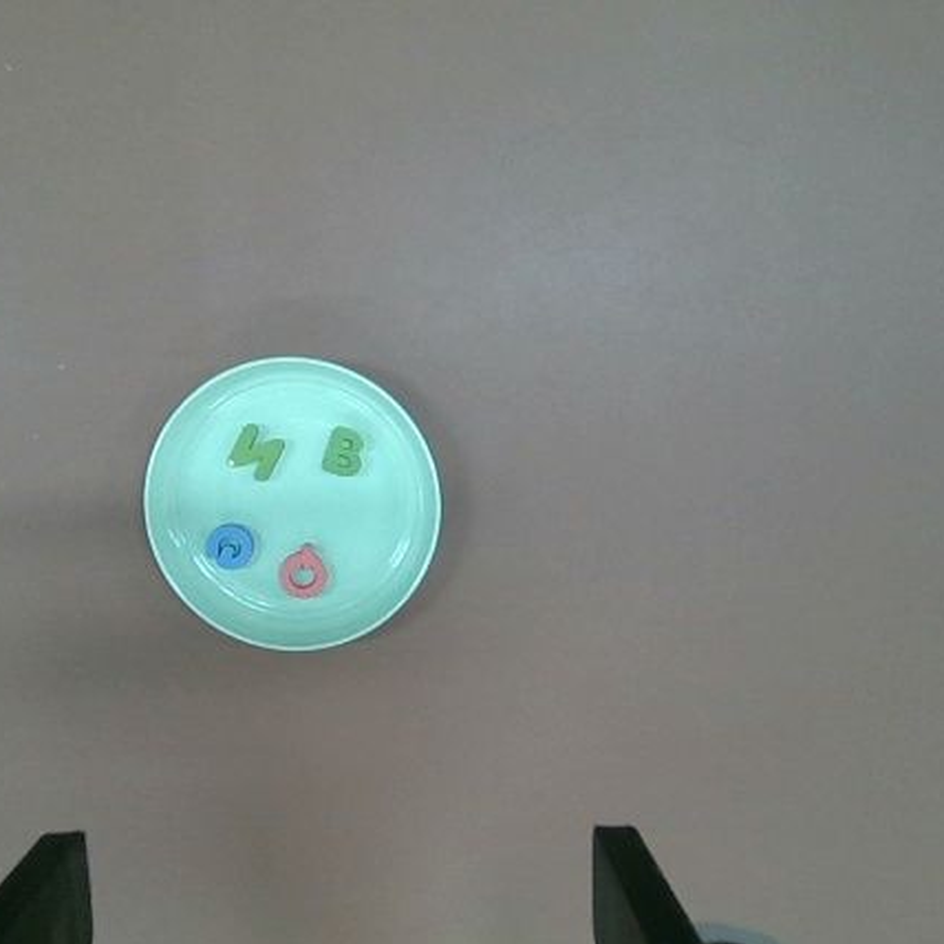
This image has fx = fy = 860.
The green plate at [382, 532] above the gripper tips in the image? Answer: Yes.
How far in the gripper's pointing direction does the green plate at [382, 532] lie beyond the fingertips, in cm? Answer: 43.2 cm.
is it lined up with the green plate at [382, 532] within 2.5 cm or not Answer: Yes.
